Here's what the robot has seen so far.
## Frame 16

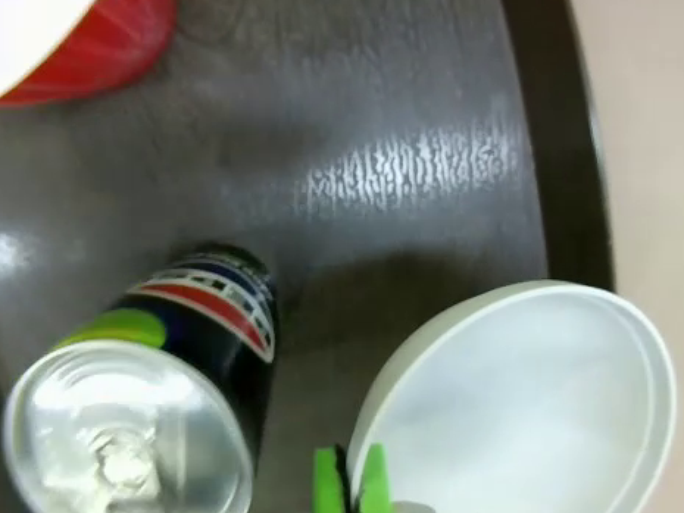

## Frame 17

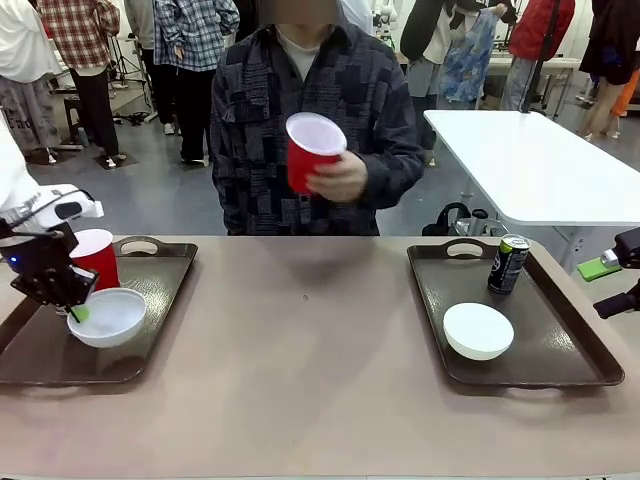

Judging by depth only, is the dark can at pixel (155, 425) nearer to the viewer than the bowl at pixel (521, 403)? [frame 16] Yes
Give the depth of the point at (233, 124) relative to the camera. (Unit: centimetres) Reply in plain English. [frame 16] It's roughly 19.2 cm from the lens.
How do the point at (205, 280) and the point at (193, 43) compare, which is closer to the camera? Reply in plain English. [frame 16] I'd say the point at (205, 280).
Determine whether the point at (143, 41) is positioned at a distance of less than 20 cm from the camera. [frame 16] Yes
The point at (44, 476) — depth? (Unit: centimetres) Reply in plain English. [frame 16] I'd say 9.0 cm.
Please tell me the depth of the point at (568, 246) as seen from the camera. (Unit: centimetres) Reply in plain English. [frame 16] 20.4 cm, roughly.
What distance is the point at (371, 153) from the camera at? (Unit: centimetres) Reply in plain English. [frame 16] Roughly 19.8 cm.
